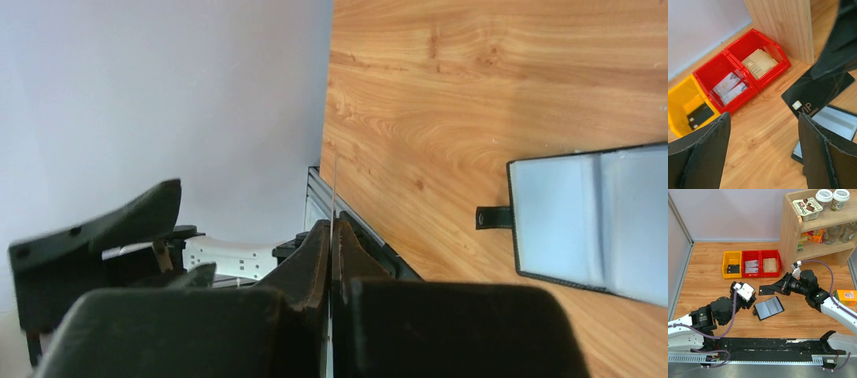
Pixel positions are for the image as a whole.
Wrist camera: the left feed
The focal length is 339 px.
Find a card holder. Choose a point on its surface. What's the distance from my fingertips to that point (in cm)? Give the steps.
Where the fingertips would meet: pixel (316, 228), depth ≈ 14.9 cm
Card holder: pixel (593, 216), depth ≈ 23.8 cm
Ahead = object depth − fingertip depth = 23.8 − 14.9 = 8.9 cm
Right of the fingertips ≈ 19.3 cm
Down from the fingertips ≈ 0.3 cm
Distance = √(ahead² + right² + down²) = √(8.9² + 19.3² + 0.3²) = 21.3 cm
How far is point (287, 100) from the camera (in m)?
0.726
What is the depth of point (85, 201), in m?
0.656
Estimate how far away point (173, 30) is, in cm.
60.2
